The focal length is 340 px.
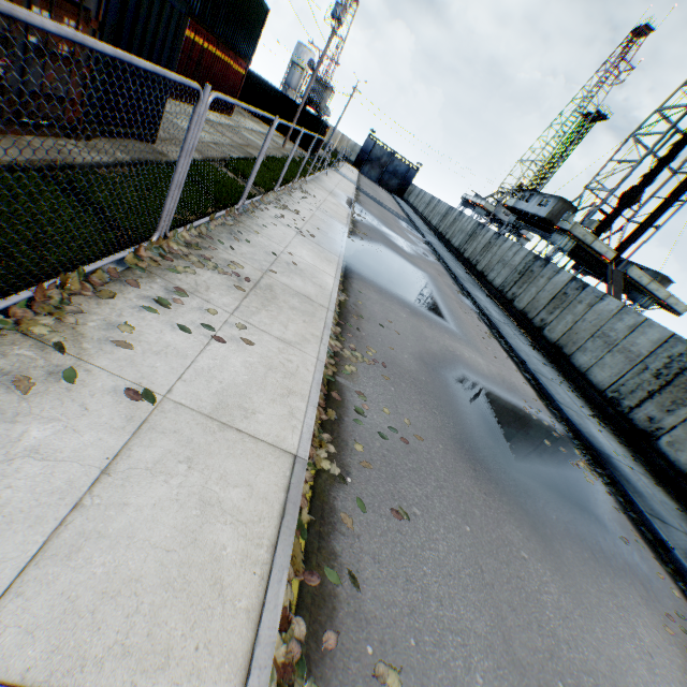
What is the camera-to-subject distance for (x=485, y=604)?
3.47m

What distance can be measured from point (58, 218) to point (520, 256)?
75.3 ft

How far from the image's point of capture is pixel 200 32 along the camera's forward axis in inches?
583

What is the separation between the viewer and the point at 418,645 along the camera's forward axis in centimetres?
280

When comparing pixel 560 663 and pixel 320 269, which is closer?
pixel 560 663

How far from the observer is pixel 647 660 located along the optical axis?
409cm

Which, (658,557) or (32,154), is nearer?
(32,154)

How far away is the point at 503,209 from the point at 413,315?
174 feet

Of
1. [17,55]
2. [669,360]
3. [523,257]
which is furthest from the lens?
[523,257]

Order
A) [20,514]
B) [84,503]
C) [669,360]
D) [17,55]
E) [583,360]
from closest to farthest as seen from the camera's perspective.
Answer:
[20,514], [84,503], [17,55], [669,360], [583,360]

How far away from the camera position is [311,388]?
4.38 m

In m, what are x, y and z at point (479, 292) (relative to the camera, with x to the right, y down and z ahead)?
(8.15, -3.06, 20.62)

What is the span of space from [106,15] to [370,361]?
7273 mm

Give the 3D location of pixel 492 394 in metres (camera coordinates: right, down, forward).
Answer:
(3.65, 1.25, 8.44)

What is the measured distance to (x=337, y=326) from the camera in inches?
264

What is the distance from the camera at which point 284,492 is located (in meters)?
3.00

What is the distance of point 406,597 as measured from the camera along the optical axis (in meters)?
3.07

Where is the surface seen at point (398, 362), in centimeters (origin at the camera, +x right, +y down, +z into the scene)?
(112, 38, 695)

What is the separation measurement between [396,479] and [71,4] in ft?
27.1

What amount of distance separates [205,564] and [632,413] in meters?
13.7

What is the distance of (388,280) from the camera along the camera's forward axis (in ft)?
38.5

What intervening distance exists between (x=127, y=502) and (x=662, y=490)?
12.4m

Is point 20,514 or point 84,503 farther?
point 84,503
